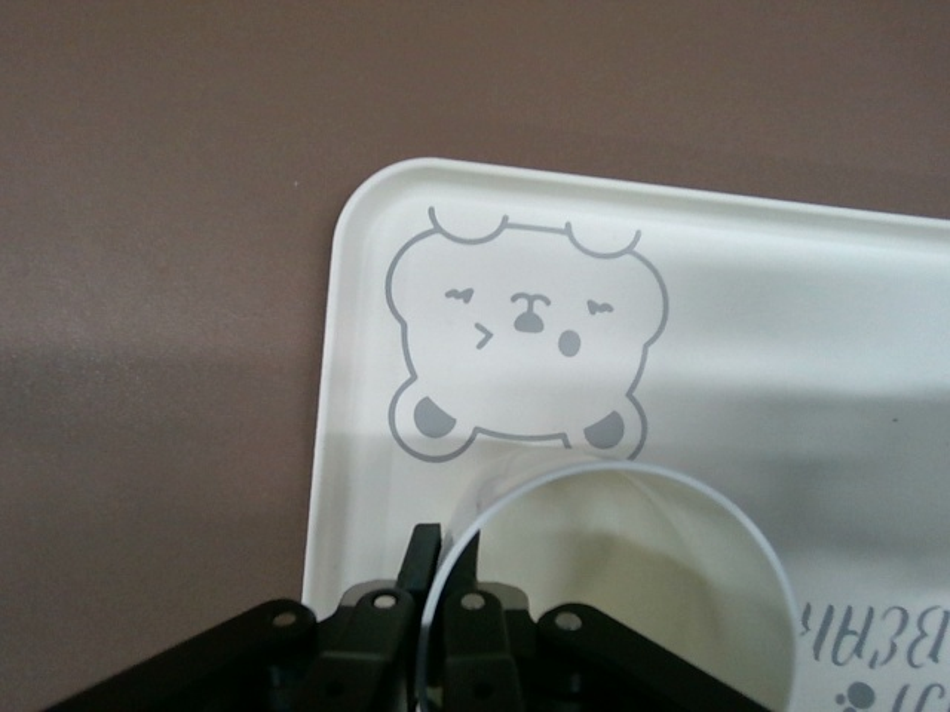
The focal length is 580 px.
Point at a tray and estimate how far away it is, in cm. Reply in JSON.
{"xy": [750, 344], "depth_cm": 21.7}
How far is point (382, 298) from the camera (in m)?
0.203
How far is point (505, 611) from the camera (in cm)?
11.9
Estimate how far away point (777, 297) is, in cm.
21.9
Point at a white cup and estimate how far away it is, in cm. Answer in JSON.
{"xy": [631, 540], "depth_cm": 19.4}
